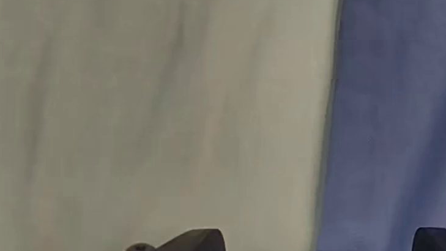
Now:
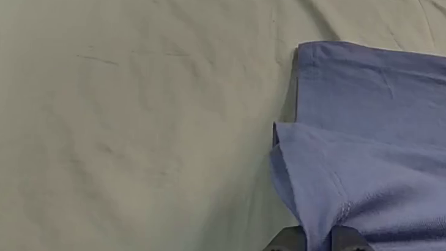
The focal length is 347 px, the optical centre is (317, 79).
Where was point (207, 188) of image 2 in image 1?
out of view
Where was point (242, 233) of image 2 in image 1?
out of view
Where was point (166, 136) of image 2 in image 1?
out of view
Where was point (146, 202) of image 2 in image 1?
out of view
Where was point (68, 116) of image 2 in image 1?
out of view
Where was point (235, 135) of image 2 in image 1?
out of view
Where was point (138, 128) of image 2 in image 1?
out of view
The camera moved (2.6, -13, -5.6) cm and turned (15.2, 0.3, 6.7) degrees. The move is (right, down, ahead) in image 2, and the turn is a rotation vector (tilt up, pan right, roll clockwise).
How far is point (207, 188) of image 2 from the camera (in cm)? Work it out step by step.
In image 1: out of view, so can't triangulate
Depth: about 28.5 cm
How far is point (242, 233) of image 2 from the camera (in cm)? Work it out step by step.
In image 1: out of view, so can't triangulate
Depth: about 26.1 cm
